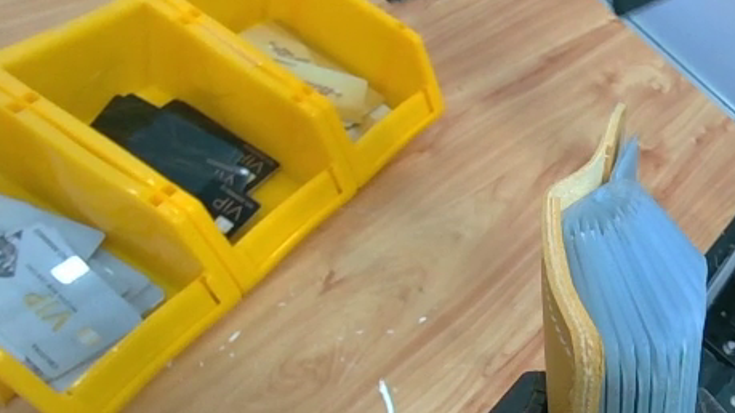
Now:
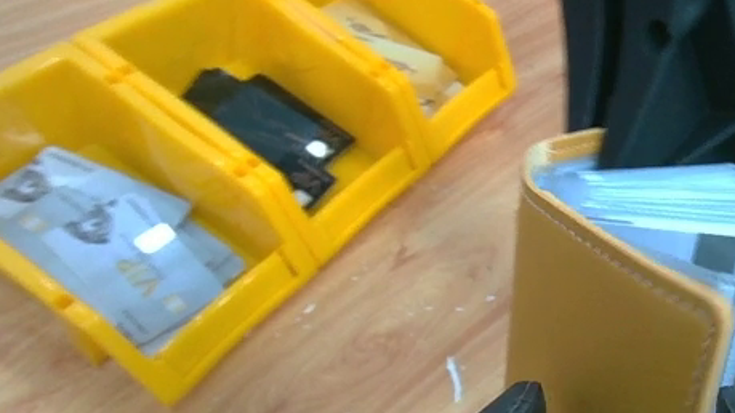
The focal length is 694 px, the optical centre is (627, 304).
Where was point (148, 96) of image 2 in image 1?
[55, 124]
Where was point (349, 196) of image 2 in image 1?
[274, 221]
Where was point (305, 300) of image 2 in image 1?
[228, 328]
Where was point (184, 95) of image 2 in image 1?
[95, 122]
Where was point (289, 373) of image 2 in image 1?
[213, 403]
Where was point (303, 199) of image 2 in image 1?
[224, 226]
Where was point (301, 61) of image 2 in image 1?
[221, 87]
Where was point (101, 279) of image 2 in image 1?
[7, 314]
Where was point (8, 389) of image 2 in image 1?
out of view
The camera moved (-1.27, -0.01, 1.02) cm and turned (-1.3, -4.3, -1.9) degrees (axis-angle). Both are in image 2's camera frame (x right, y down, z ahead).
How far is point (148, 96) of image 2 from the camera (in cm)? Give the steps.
Same point in image 1: (55, 124)
Lens distortion: too large to triangulate
Estimated depth ≈ 39.7 cm
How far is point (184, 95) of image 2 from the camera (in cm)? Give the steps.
Same point in image 1: (95, 122)
Lens distortion: too large to triangulate
Estimated depth ≈ 47.5 cm
